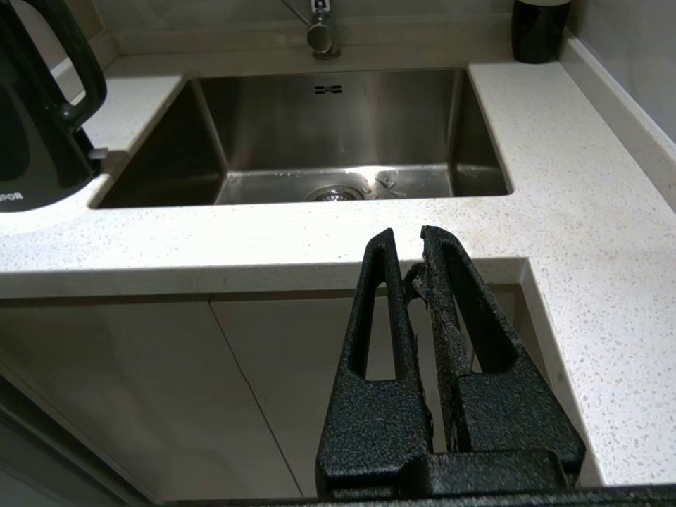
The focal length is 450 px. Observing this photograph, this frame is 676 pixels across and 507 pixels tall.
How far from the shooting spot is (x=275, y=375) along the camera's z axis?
23.11 inches

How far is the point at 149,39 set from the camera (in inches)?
32.41

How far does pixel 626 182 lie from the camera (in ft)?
1.566

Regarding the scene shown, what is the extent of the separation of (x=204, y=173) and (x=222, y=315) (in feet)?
1.201

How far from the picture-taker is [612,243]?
1.361 ft

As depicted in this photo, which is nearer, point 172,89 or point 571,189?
point 571,189

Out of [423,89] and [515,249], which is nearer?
[515,249]

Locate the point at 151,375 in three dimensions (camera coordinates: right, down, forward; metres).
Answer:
(-0.238, 0.157, 0.606)

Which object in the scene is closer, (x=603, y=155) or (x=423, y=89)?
(x=603, y=155)

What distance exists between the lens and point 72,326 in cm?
53.8

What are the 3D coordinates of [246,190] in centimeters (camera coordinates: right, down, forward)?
(-16.3, -11.4, 83.7)

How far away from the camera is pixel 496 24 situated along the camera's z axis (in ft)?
2.435

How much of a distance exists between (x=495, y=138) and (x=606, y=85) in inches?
6.85

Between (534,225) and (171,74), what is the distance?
640 millimetres

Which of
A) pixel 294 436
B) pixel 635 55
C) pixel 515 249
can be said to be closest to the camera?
pixel 515 249

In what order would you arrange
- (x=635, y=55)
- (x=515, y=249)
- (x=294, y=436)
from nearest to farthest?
(x=515, y=249)
(x=635, y=55)
(x=294, y=436)

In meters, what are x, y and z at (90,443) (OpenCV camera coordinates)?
(-0.393, 0.304, 0.758)

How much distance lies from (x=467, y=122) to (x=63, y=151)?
538 mm

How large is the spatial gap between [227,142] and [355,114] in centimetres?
23.7

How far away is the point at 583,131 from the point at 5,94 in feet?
2.132

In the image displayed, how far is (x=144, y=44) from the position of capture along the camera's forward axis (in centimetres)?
83.1

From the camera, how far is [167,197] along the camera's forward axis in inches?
27.20

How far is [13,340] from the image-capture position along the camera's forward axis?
564 mm
